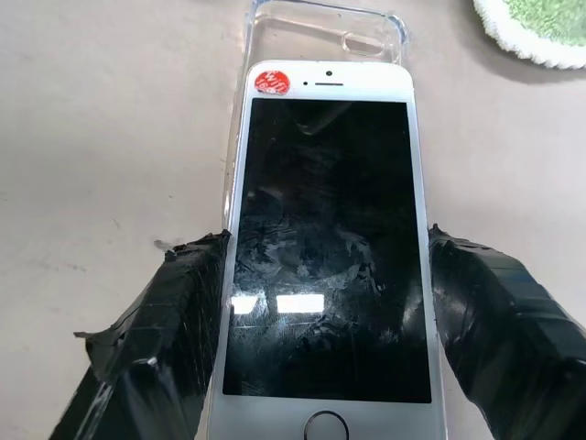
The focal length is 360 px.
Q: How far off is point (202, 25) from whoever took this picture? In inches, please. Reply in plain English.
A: From where the picture was taken, point (202, 25) is about 5.1 in away.
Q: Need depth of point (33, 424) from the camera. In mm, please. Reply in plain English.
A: Measured from the camera, point (33, 424) is 89 mm away.
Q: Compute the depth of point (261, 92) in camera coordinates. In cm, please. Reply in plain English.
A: Along the camera's viewing axis, point (261, 92) is 11.2 cm out.
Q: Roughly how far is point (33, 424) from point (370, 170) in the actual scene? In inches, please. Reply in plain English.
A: Taking depth into account, point (33, 424) and point (370, 170) are 4.4 in apart.
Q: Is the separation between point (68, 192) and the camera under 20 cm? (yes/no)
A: Yes
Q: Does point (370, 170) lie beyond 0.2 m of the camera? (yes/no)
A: No
